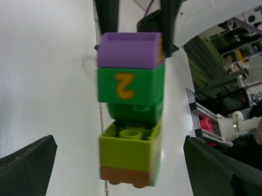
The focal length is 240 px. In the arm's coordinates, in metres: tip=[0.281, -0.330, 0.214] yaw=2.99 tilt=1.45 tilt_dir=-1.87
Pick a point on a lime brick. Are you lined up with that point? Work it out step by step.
Lime brick: at (131, 145)
Where the gripper would land if lowered vertically: (118, 142)
Offset right in the image ≈ -0.006 m (measured parallel to the ground, though from here the point appears right of the landing spot)
Offset up in the image ≈ -0.008 m
Image right, in the arm's axes = (cos(yaw), sin(yaw)) = (cos(2.99), sin(2.99)) = (-0.989, 0.151)
Image up, in the arm's axes = (-sin(yaw), cos(yaw)) = (-0.151, -0.989)
Move = offset right · image right + offset up · image up = -0.006 · (-0.989, 0.151) + (-0.008) · (-0.151, -0.989) = (0.007, 0.007) m
Target = tip + move = (0.281, -0.330) + (0.007, 0.007) = (0.288, -0.323) m
Distance to move = √(0.007² + 0.007²) = 0.010 m
Lined up (within 0.02 m)? 0.010 < 0.02, so yes
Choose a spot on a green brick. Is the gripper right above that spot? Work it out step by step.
Green brick: at (131, 85)
Where the gripper would land if lowered vertically: (118, 142)
Offset right in the image ≈ -0.022 m (measured parallel to the ground, though from here the point appears right of the landing spot)
Offset up in the image ≈ 0.019 m
Image right, in the arm's axes = (cos(yaw), sin(yaw)) = (cos(2.99), sin(2.99)) = (-0.989, 0.151)
Image up, in the arm's axes = (-sin(yaw), cos(yaw)) = (-0.151, -0.989)
Move = offset right · image right + offset up · image up = -0.022 · (-0.989, 0.151) + 0.019 · (-0.151, -0.989) = (0.019, -0.022) m
Target = tip + move = (0.281, -0.330) + (0.019, -0.022) = (0.300, -0.352) m
Distance to move = √(0.019² + (-0.022)²) = 0.029 m
Lined up (within 0.02 m)? 0.029 ≥ 0.02, so no
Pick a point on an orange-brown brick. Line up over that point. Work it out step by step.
Orange-brown brick: at (126, 176)
Where the gripper would land if lowered vertically: (118, 142)
Offset right in the image ≈ 0.004 m
Offset up in the image ≈ -0.021 m
Image right, in the arm's axes = (cos(yaw), sin(yaw)) = (cos(2.99), sin(2.99)) = (-0.989, 0.151)
Image up, in the arm's axes = (-sin(yaw), cos(yaw)) = (-0.151, -0.989)
Move = offset right · image right + offset up · image up = 0.004 · (-0.989, 0.151) + (-0.021) · (-0.151, -0.989) = (-0.001, 0.021) m
Target = tip + move = (0.281, -0.330) + (-0.001, 0.021) = (0.280, -0.309) m
Distance to move = √((-0.001)² + 0.021²) = 0.021 m
Lined up before the move (within 0.02 m)? 0.021 ≥ 0.02, so no
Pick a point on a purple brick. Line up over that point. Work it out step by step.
Purple brick: at (129, 51)
Where the gripper would land if lowered vertically: (118, 142)
Offset right in the image ≈ -0.031 m (measured parallel to the ground, though from here the point appears right of the landing spot)
Offset up in the image ≈ 0.033 m
Image right, in the arm's axes = (cos(yaw), sin(yaw)) = (cos(2.99), sin(2.99)) = (-0.989, 0.151)
Image up, in the arm's axes = (-sin(yaw), cos(yaw)) = (-0.151, -0.989)
Move = offset right · image right + offset up · image up = -0.031 · (-0.989, 0.151) + 0.033 · (-0.151, -0.989) = (0.026, -0.037) m
Target = tip + move = (0.281, -0.330) + (0.026, -0.037) = (0.307, -0.367) m
Distance to move = √(0.026² + (-0.037)²) = 0.045 m
Lined up before the move (within 0.02 m)? 0.045 ≥ 0.02, so no
